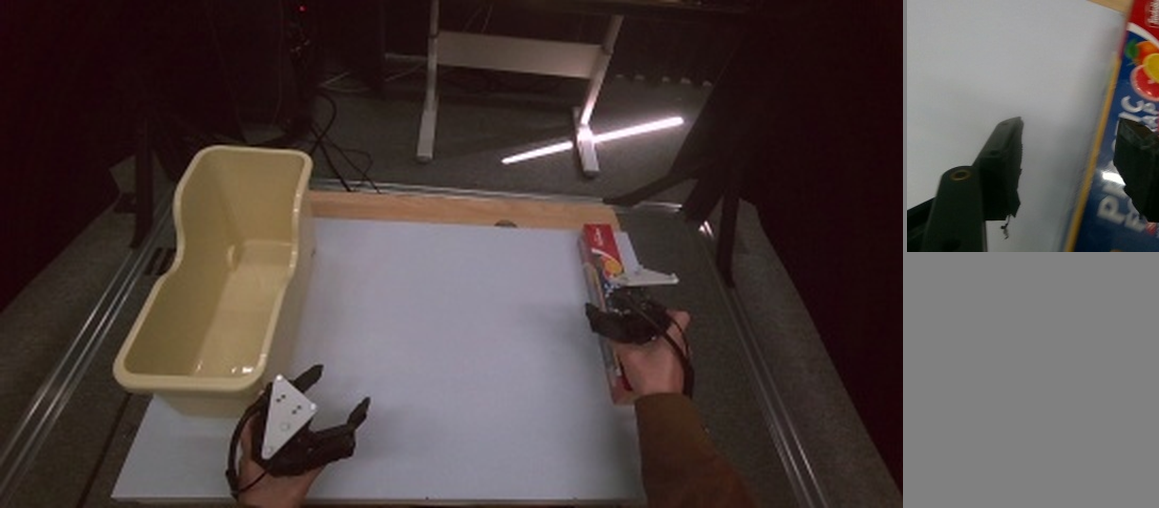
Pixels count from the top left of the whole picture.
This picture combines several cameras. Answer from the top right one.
- Say the depth of the box @ 1143,105. (in inches) A rough figure will do.
- 7 in
- is the spot at 1041,132 further away than 6 in from cam
Reply YES or NO.
- YES
- Which is at a greater distance from the camera, the spot at 1054,11 or the spot at 1132,21?
- The spot at 1054,11
